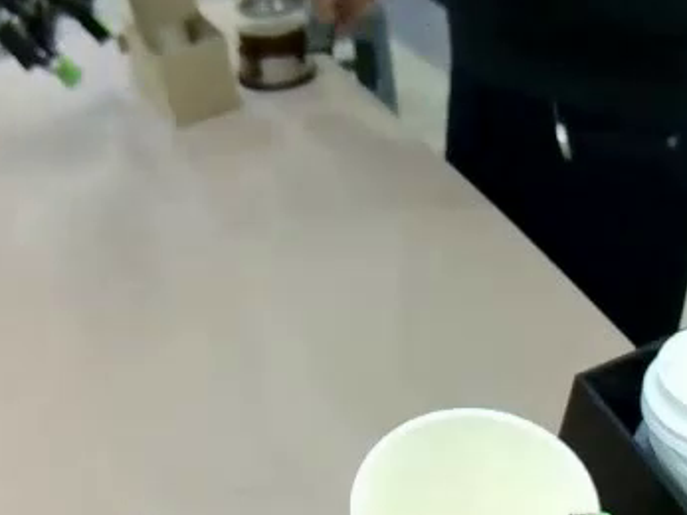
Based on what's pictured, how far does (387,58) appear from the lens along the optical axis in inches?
97.56

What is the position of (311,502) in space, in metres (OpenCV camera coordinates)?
(-0.020, 0.150, 0.426)

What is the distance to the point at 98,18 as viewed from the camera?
30.51 inches

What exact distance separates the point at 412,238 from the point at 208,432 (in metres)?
0.253

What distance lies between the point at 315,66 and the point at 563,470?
28.50 inches

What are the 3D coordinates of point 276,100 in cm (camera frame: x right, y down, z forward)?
(-7.8, -18.7, 83.9)

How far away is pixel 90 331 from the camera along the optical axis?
556mm

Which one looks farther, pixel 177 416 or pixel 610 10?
pixel 610 10

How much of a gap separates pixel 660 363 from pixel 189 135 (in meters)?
0.606

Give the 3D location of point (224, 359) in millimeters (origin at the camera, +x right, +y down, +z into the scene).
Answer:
(-88, 74, 525)

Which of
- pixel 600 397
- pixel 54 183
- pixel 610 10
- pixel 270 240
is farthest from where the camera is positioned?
pixel 54 183

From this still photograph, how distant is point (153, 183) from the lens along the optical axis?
720 mm

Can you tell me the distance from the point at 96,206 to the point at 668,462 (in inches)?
22.93

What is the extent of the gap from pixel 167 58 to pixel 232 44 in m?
0.232

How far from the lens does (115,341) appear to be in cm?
54.6

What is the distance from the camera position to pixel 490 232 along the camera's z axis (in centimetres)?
62.4

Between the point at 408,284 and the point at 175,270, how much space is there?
200 millimetres

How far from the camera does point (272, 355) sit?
525 mm

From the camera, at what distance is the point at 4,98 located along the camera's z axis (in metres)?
0.933

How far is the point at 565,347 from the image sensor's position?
0.516 m

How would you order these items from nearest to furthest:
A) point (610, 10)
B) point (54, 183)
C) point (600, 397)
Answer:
point (600, 397), point (610, 10), point (54, 183)

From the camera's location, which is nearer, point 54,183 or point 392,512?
point 392,512

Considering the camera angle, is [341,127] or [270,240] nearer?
[270,240]
